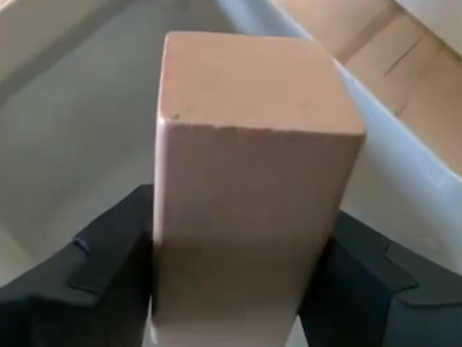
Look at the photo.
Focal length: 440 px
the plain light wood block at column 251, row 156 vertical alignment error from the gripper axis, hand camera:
2.9 centimeters up
